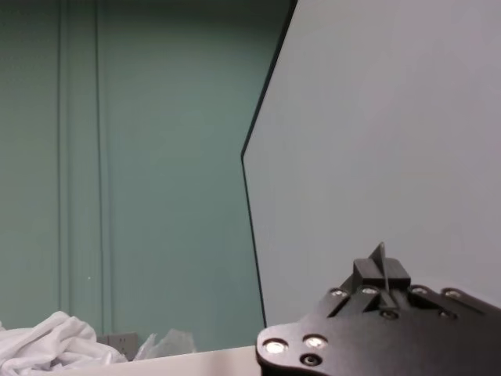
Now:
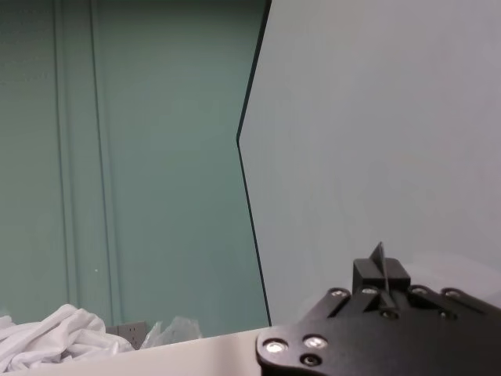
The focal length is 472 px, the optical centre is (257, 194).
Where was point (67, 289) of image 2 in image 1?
[59, 295]
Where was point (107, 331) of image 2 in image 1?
[98, 340]
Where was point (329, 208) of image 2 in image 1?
[342, 231]
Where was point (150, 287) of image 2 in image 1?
[142, 298]
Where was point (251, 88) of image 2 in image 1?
[261, 107]
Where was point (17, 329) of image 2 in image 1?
[7, 334]
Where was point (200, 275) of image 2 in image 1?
[192, 287]
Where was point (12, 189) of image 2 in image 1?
[8, 192]
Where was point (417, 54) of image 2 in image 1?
[446, 92]
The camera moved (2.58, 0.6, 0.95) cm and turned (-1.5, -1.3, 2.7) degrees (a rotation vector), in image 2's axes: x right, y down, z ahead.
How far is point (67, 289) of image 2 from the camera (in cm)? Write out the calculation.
Match in image 1: (59, 295)
Lens distortion: small
Without the rotation = (59, 295) rotated by (1.5, 1.3, -2.7) degrees = (77, 290)
Shift in x = 77 - 67 = 10 px
Pixels from centre = 77 - 257 = -180 px
Depth = (focal length * move right - pixels from centre * move ahead) / shift = (472 * 2.58 - (-180) * 0.95) / 10 = (1217.76 - (-171)) / 10 = 1388.76 / 10 = 138.9 cm
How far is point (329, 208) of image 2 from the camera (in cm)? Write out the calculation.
Match in image 1: (342, 231)
Lens distortion: small
Without the rotation = (342, 231) rotated by (1.5, 1.3, -2.7) degrees = (354, 214)
Shift in x = 354 - 329 = 25 px
Pixels from centre = 354 - 257 = 97 px
Depth = (focal length * move right - pixels from centre * move ahead) / shift = (472 * 2.58 - 97 * 0.95) / 25 = (1217.76 - 92.15) / 25 = 1125.61 / 25 = 45.0 cm
